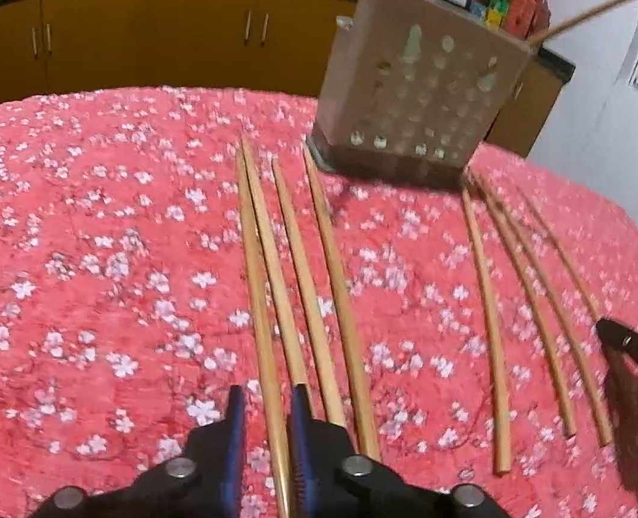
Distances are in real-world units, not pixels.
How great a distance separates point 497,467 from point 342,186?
0.196 meters

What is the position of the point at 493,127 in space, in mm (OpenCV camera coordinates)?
(880, -671, 1611)

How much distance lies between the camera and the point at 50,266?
0.145 m

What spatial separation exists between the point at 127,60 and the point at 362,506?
138.6 centimetres

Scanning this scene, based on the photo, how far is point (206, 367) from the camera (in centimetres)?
13.5

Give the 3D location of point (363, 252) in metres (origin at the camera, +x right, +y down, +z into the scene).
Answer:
(0.025, -0.004, 0.208)

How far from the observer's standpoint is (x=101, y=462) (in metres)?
0.096

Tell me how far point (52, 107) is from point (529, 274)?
429 mm

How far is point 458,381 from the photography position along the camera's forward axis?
16.3 centimetres

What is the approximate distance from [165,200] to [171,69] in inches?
46.99

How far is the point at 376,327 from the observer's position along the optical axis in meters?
0.173

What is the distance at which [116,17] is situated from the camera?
893 millimetres

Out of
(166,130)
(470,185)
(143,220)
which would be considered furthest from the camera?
(470,185)

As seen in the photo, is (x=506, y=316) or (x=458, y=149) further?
(x=458, y=149)

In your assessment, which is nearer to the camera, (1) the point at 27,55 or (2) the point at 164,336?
(2) the point at 164,336

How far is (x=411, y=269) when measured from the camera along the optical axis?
0.685 feet

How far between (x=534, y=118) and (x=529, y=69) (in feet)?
1.000

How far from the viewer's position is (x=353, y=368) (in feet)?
0.490

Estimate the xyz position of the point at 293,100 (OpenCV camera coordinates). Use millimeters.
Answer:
(-21, -159, 344)

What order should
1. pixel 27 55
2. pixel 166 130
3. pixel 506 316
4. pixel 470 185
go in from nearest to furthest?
1. pixel 506 316
2. pixel 166 130
3. pixel 470 185
4. pixel 27 55

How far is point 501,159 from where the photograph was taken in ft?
1.358

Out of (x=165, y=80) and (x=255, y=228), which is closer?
(x=255, y=228)

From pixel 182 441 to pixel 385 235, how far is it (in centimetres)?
16.3
